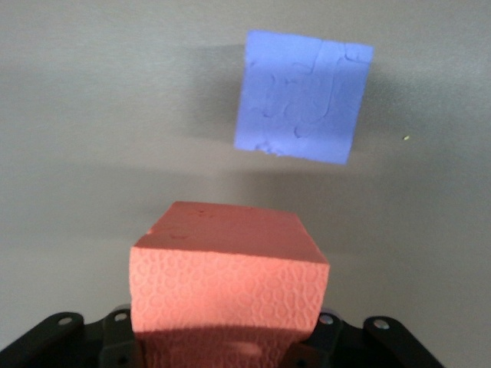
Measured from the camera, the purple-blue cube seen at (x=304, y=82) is 5.8 inches away.
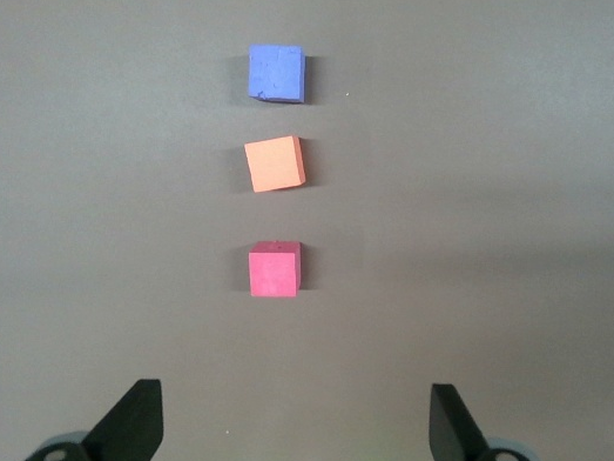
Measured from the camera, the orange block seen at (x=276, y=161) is 21.6 inches away.
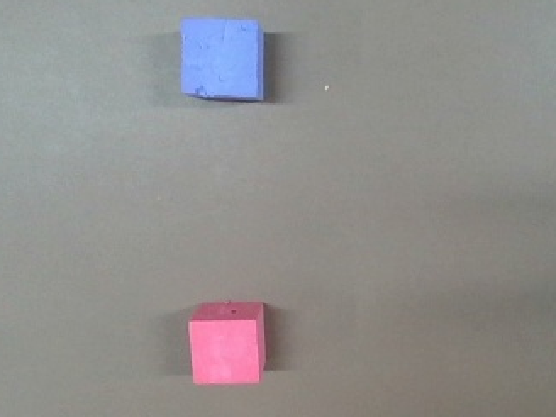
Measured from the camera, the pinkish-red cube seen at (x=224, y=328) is 22.7 inches away.
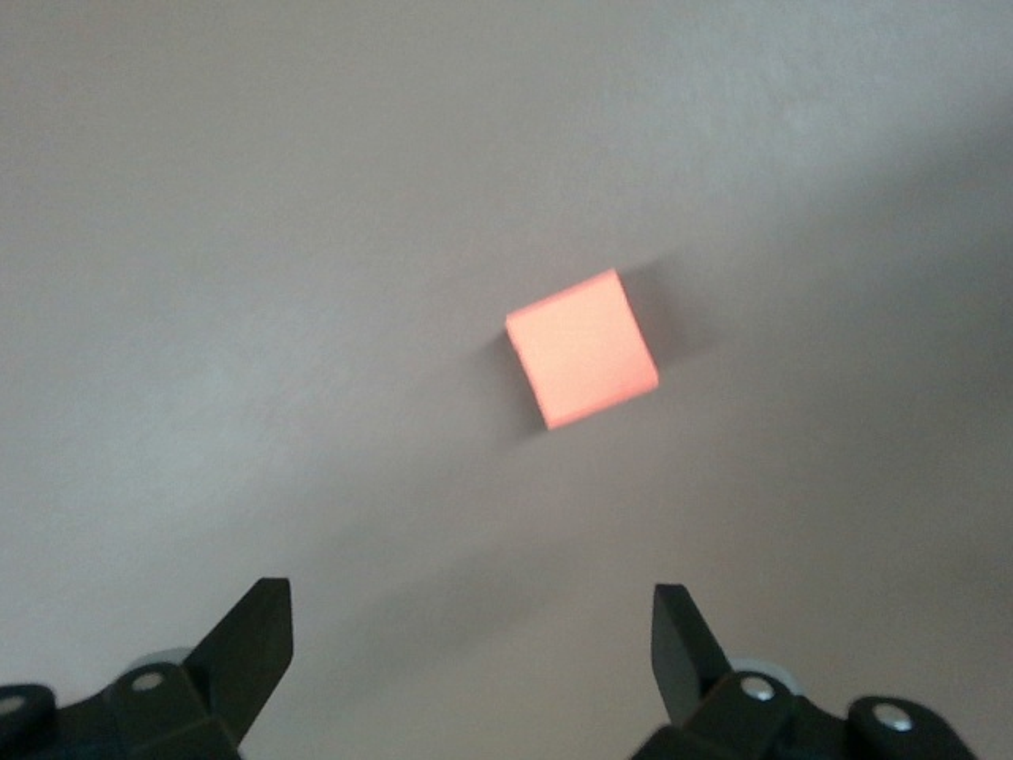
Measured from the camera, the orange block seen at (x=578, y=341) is 11.8 inches away.
